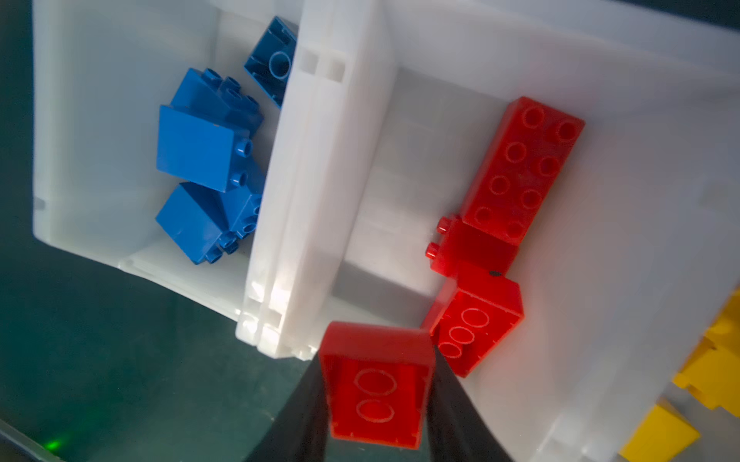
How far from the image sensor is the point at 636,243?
0.088 m

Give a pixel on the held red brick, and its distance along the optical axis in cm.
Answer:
(377, 383), 7.6 cm

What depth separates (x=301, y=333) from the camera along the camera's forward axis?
0.425 feet

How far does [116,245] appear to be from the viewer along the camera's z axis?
5.73 inches

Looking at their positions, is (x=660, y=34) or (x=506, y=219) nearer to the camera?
(x=660, y=34)

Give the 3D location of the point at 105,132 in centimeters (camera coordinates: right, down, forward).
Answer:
(-12.5, -3.7, 12.2)

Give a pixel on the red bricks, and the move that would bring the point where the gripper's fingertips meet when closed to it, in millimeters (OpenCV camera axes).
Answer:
[524, 167], offset (78, -73, 36)

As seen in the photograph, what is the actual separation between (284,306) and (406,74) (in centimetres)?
13.0

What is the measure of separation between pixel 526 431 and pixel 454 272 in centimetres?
6.7

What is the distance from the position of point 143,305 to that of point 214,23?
22.2 cm

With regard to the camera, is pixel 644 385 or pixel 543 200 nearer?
pixel 644 385

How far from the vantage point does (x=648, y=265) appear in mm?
82

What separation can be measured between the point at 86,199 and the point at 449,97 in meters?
0.192

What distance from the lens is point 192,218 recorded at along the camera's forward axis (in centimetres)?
15.5

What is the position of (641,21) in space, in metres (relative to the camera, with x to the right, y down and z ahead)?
(0.072, -0.048, 0.069)

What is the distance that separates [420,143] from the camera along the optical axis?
15.4 centimetres

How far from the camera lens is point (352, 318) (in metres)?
0.170

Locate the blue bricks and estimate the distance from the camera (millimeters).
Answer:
[195,156], 135 millimeters

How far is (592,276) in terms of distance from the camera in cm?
10.1

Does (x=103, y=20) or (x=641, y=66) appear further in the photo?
(x=103, y=20)
